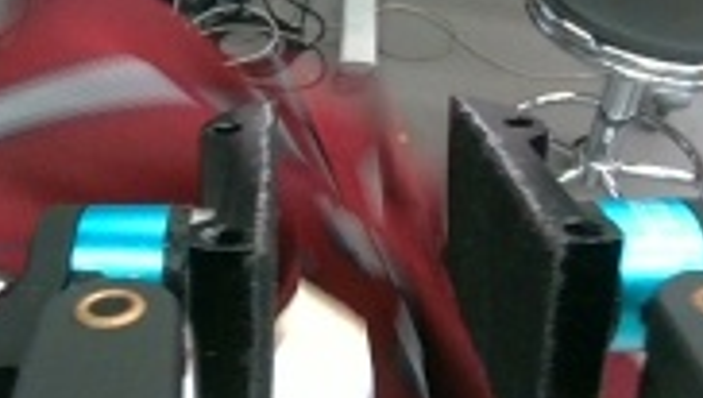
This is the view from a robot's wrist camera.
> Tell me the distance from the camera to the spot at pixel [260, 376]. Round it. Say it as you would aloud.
eight centimetres
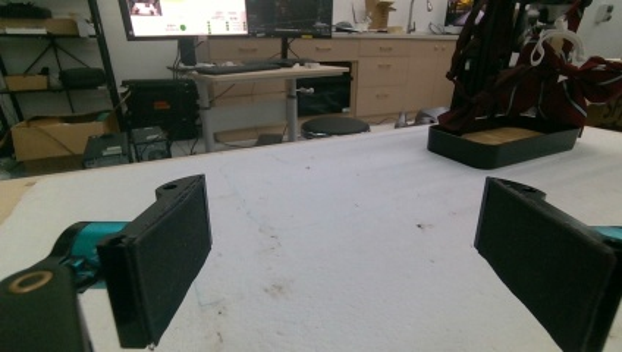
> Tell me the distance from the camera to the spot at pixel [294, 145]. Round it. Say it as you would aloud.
forty-nine centimetres
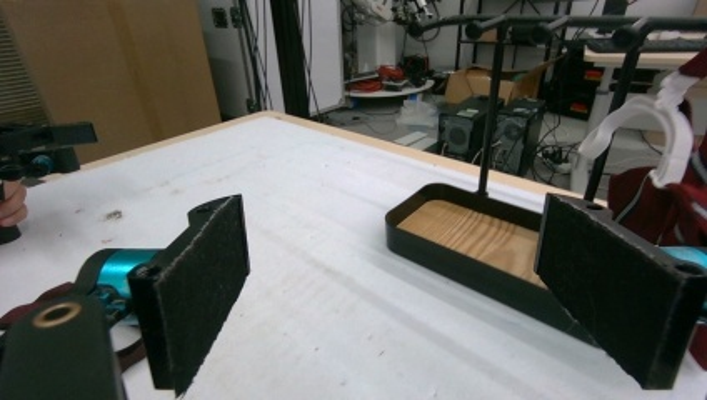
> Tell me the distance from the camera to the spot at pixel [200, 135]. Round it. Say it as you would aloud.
sixty-eight centimetres
